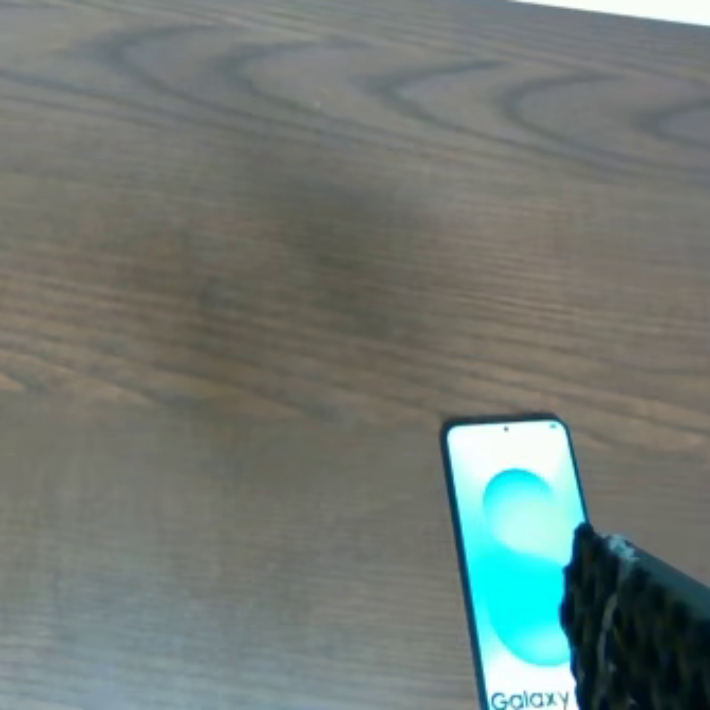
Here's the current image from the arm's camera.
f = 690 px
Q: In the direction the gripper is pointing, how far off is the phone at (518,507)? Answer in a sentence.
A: Along the gripper's pointing direction, the phone at (518,507) lies ahead of the fingertips by 0.23 metres.
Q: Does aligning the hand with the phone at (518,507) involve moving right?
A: Yes
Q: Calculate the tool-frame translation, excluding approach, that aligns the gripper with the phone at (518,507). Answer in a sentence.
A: Aligning the claw with the phone at (518,507) in the end effector's frame takes 0.15 metres right and 0.19 metres down.
